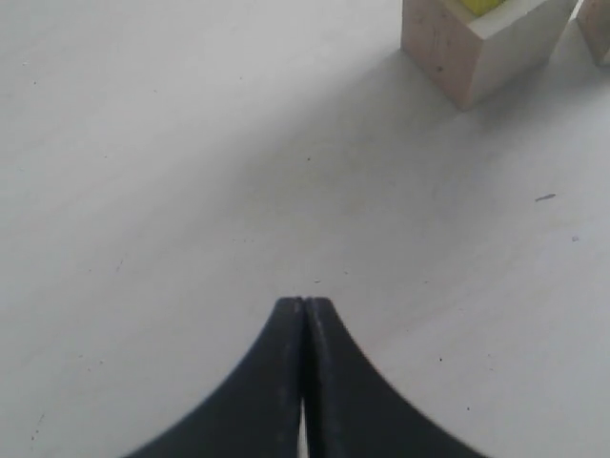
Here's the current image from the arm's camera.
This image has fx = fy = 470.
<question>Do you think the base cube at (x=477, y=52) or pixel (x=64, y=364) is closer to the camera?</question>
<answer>The base cube at (x=477, y=52)</answer>
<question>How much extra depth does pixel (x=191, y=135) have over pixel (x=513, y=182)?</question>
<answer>Approx. 60 mm</answer>
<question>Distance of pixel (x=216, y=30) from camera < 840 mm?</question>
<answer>Yes</answer>
